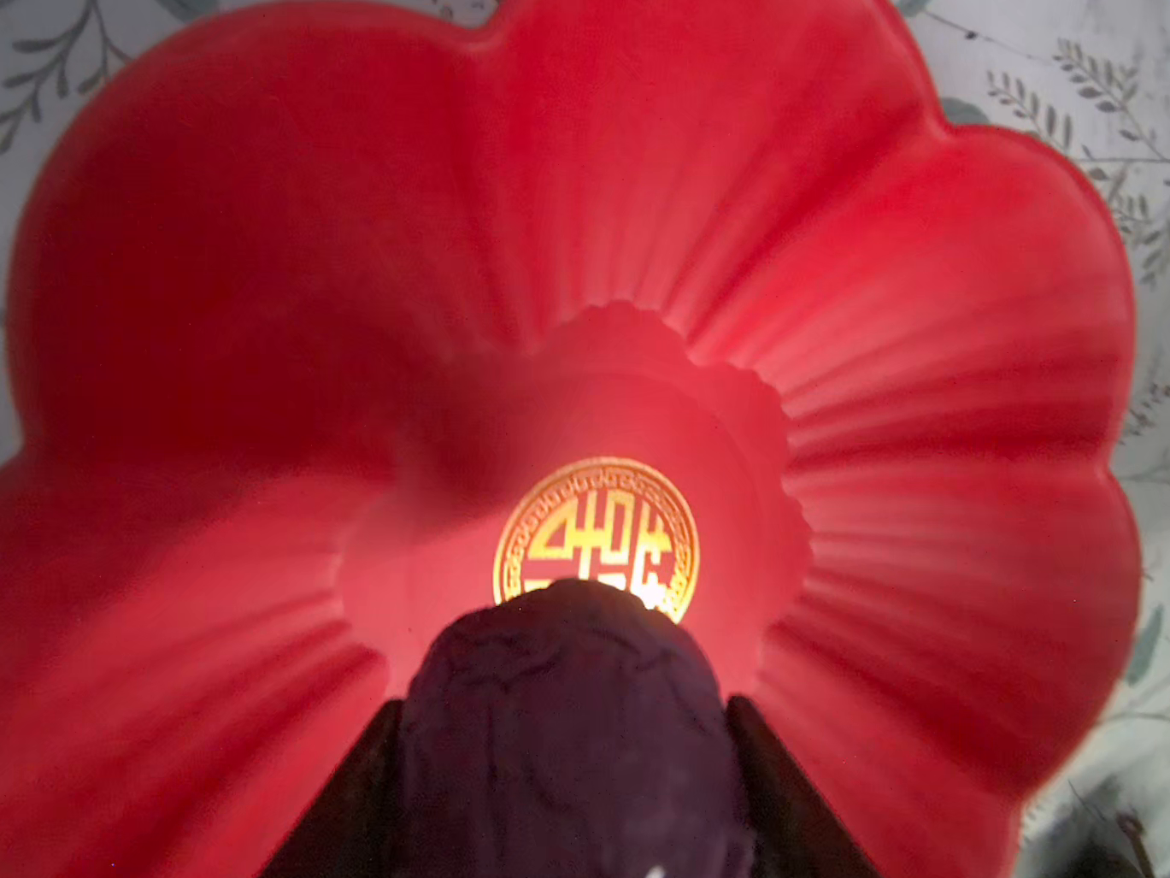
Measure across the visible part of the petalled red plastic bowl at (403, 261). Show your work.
Physical size: about 21.2 cm
Opposite edges: (19, 409), (1121, 409)
Size in the image = 1121 - 19 = 1102 px
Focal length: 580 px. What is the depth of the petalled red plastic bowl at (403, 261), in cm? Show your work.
Distance from the camera = focal length * physical size / size in the image = 580 * 21.2 / 1102 = 11.2 cm
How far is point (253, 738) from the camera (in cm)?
13.1
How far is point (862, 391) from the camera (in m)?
0.16
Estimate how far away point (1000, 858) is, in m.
0.15
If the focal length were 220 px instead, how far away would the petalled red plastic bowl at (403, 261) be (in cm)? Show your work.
Distance from the camera = focal length * physical size / size in the image = 220 * 21.2 / 1102 = 4.2 cm
